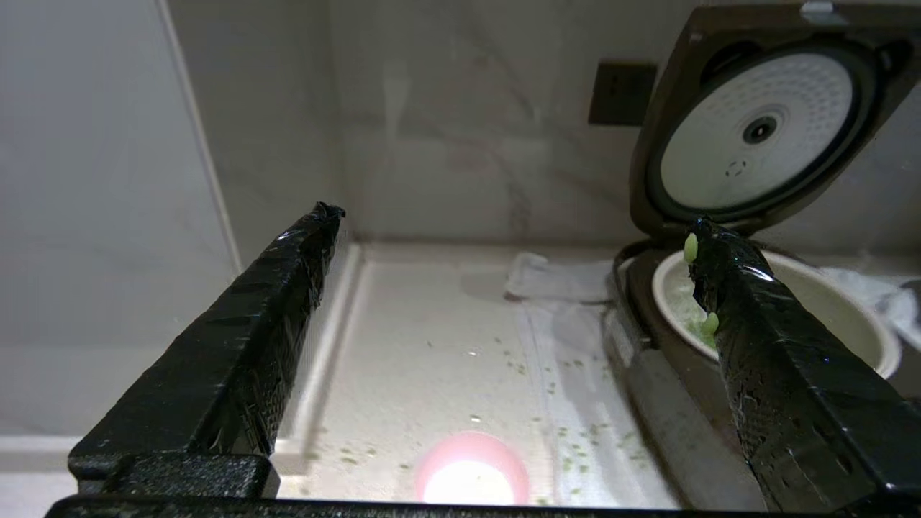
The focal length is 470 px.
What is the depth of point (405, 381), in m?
0.635
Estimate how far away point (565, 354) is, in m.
0.677
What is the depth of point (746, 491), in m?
0.394
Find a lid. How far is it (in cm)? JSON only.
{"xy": [778, 94], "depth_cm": 47.5}
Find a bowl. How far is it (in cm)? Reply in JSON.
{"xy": [852, 321], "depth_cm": 52.5}
